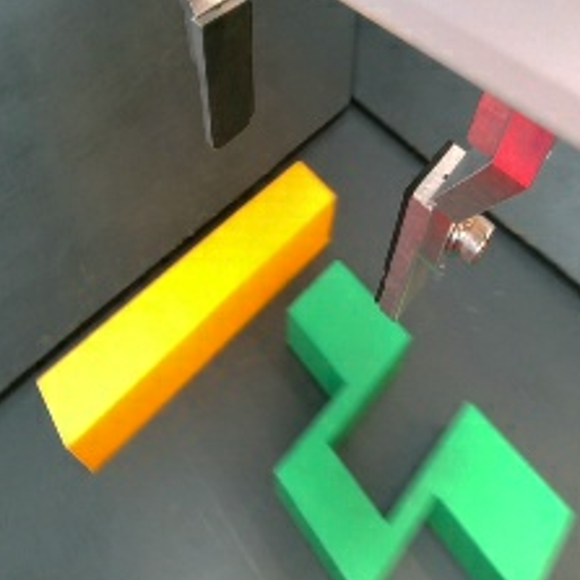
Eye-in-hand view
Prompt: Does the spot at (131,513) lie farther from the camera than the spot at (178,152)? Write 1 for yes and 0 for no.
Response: 0

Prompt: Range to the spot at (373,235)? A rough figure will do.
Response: 32 centimeters

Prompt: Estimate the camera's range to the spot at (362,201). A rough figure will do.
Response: 33 centimeters

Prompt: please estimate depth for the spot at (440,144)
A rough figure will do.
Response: 34 centimeters

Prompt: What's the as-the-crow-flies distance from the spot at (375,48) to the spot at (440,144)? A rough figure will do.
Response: 9 centimeters

